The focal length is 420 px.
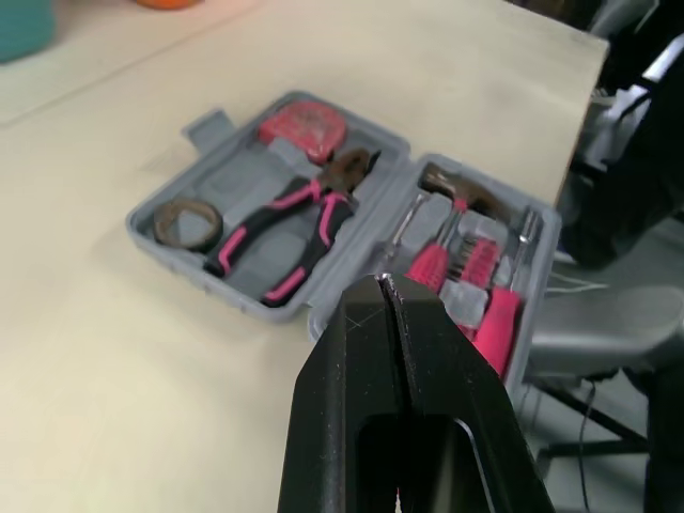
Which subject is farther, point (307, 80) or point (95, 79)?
point (307, 80)

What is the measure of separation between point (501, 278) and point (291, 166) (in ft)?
0.552

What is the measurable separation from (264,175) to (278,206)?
3.7 centimetres

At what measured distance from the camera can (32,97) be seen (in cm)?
31.2

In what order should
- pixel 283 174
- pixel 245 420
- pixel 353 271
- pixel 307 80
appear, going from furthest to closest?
pixel 307 80 → pixel 283 174 → pixel 353 271 → pixel 245 420

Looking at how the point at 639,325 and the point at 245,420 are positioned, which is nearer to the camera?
the point at 245,420

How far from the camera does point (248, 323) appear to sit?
24.1 cm

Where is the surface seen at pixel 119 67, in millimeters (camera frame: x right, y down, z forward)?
(-188, -157, 351)

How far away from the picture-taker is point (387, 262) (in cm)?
27.6

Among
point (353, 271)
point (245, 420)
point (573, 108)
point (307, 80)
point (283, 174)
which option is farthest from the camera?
point (573, 108)

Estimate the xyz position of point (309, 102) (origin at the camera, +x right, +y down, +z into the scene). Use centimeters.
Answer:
(-2.8, -12.5, 34.4)

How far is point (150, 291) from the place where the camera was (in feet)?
0.784

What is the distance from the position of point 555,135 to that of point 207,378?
0.402 meters

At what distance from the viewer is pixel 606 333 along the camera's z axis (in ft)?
1.473

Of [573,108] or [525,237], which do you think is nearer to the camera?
[525,237]

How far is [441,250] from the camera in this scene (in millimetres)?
286

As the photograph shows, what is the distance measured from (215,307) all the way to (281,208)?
0.078 metres

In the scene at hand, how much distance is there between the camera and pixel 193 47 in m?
0.389

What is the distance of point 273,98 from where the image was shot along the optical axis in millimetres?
364

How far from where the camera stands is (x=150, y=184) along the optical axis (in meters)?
0.283

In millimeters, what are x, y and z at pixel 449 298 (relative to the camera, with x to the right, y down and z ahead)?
(67, 28, 269)

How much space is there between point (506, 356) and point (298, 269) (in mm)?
134

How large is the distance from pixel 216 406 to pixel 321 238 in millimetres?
117
